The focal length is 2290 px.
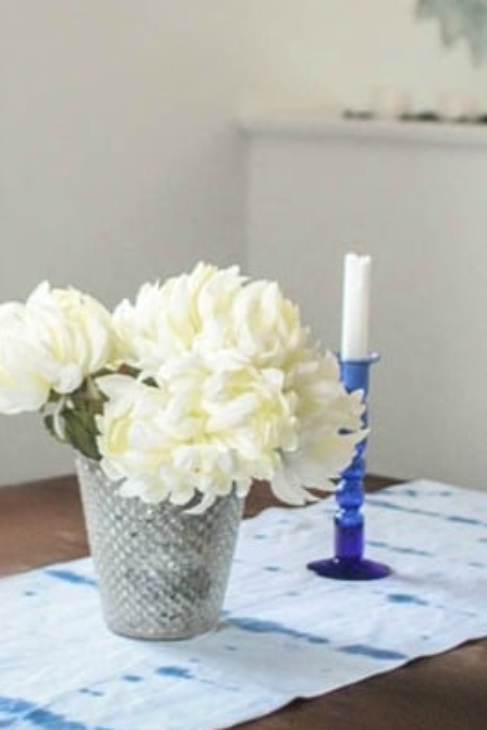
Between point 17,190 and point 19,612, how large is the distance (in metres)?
1.95

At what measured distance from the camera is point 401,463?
4.31 meters

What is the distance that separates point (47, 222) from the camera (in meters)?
4.10

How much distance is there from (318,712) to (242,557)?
0.50 meters

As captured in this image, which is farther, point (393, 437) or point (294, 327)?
point (393, 437)

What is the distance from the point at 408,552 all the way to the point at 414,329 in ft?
6.02

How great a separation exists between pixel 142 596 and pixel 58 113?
2149 millimetres

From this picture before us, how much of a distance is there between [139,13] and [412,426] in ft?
3.02

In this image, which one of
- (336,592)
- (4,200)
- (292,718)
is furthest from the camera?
(4,200)

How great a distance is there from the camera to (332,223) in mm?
4386

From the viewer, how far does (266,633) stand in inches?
83.5

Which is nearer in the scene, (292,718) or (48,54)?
(292,718)

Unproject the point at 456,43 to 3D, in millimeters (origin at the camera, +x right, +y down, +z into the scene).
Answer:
(466, -704, 5018)

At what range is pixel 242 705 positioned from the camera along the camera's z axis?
6.24 ft

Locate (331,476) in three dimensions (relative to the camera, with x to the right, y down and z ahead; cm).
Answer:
(8, 10, 199)

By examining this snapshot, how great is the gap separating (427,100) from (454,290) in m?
0.84

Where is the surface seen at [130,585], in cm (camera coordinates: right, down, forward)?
(-10, 20, 205)

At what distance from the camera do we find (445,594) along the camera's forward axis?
2285mm

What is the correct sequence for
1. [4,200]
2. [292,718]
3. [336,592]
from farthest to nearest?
[4,200]
[336,592]
[292,718]

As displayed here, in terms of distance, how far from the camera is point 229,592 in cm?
225

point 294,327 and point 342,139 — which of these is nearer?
point 294,327

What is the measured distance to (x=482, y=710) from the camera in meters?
1.93

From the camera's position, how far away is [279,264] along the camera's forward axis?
4.49 metres
